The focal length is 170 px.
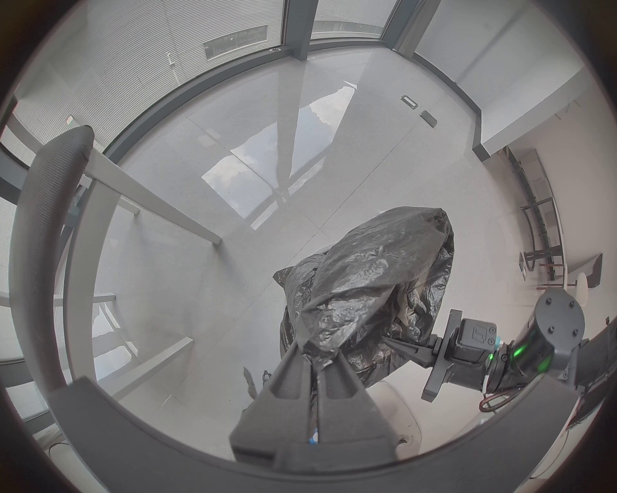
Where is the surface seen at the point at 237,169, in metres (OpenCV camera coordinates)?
(-0.242, -0.263, 0.511)

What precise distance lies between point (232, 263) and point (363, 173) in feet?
1.82

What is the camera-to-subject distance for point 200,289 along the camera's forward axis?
17.19 inches

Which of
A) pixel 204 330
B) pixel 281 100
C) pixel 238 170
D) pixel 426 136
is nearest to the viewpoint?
pixel 204 330

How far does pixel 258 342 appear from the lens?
441 mm

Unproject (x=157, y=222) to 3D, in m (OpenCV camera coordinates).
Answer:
(-0.508, -0.081, 0.437)

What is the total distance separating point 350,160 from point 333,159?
0.07 meters

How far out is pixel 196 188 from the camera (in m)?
0.48

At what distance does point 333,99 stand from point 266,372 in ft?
3.74

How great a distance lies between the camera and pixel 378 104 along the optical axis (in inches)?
27.12

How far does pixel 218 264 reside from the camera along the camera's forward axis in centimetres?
45.8

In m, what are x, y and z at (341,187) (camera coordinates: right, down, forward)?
(0.115, -0.208, 0.561)

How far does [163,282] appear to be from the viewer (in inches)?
16.38

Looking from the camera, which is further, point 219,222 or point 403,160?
point 403,160

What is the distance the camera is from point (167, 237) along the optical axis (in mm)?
439

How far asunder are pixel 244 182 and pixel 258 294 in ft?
1.19

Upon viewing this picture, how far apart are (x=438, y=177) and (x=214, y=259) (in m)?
1.03

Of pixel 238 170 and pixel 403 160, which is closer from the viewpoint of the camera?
pixel 238 170

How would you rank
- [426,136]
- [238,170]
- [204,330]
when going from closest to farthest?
[204,330]
[238,170]
[426,136]

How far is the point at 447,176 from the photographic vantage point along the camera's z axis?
2.241ft

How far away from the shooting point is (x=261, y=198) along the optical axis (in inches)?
20.08

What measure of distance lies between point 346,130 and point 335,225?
44.2 cm
